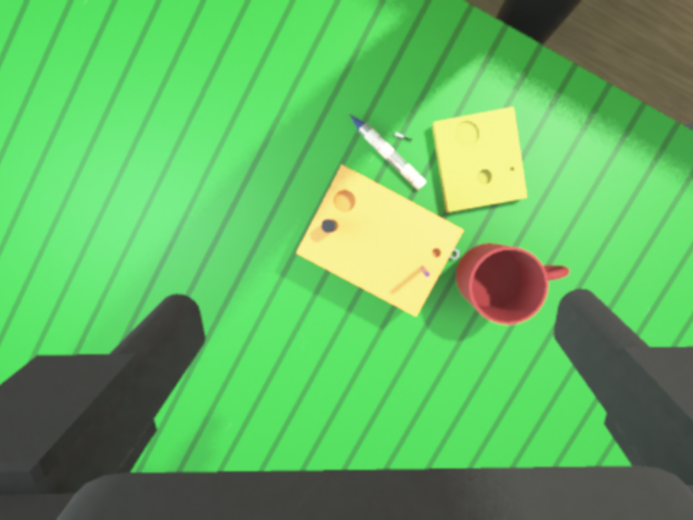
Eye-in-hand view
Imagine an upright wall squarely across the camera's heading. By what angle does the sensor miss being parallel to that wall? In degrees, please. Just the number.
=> 82
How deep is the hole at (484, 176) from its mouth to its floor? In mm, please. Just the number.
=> 10
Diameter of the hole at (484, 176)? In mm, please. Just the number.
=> 19
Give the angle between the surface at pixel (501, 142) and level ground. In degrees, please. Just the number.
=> 0
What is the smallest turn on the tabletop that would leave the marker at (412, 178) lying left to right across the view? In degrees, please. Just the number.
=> 44
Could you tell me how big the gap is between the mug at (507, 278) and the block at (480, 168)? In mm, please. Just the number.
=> 47
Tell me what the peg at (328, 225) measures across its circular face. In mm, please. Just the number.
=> 15
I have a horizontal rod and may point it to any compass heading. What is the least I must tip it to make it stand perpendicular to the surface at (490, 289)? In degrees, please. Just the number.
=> 90
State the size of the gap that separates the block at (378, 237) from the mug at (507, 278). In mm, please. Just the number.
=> 26
